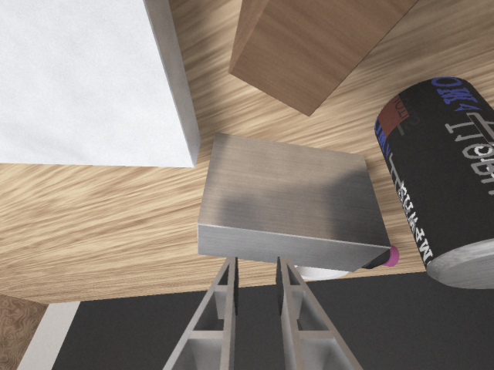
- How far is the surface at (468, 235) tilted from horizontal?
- 90°.
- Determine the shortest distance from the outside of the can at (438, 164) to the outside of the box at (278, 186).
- 0.020 metres.
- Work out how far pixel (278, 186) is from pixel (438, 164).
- 0.099 metres.
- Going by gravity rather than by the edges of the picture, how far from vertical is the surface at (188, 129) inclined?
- 0°.
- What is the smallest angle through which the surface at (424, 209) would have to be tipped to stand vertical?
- 0°.
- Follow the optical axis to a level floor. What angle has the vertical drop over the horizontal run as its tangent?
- 37°.
